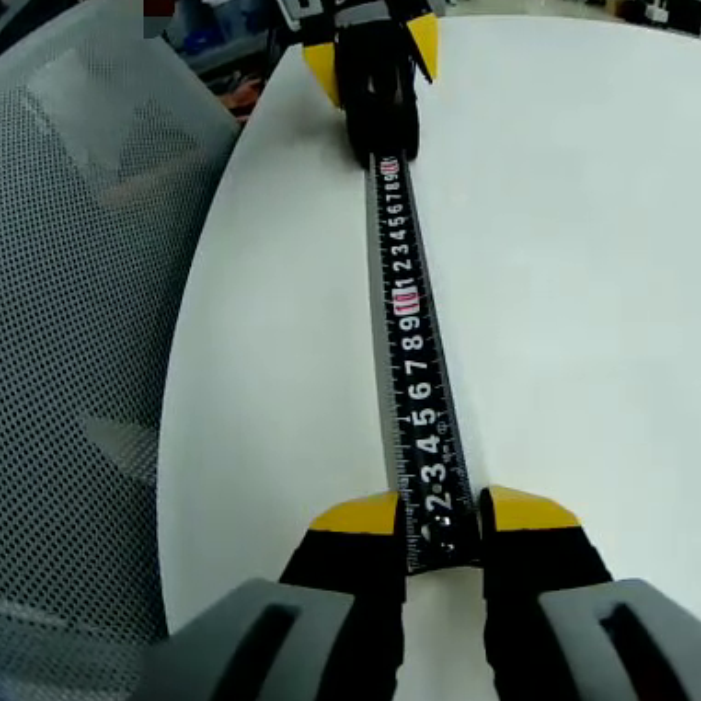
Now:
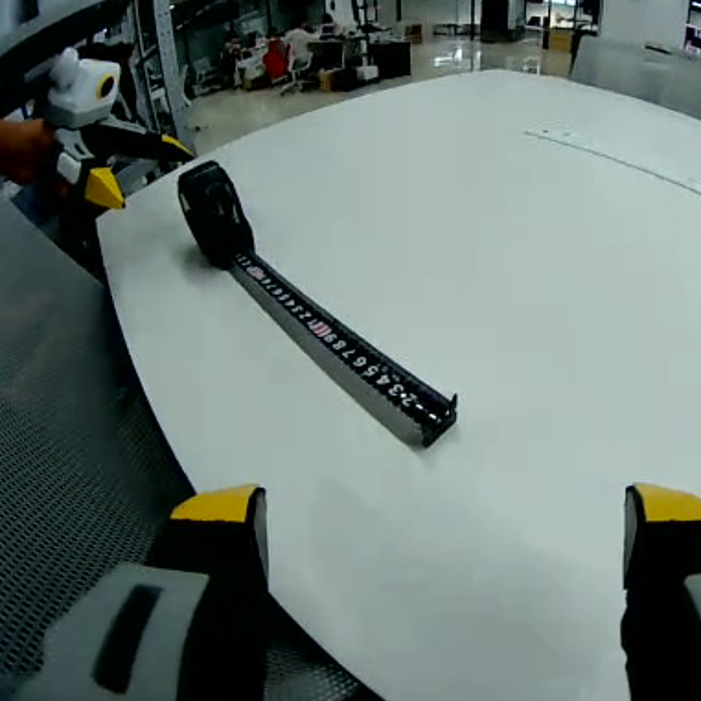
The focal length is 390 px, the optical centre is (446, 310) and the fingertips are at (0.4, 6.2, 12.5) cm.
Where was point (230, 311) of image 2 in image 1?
[342, 221]
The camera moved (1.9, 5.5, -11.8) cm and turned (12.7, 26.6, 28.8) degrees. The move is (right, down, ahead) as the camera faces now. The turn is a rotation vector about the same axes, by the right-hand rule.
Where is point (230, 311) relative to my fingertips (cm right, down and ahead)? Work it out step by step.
In image 1: (342, 221)
Lens distortion: too large to triangulate
Depth by eye ~ 26.4 cm
Right of the camera ~ -16.3 cm
Down from the camera ~ 0.1 cm
Offset = (right, down, depth) - fingertips = (-16.3, 0.1, 26.4) - (0.4, 6.2, 12.5) = (-16.7, -6.1, 13.9) cm
Would closing now pinch that exact spot? no
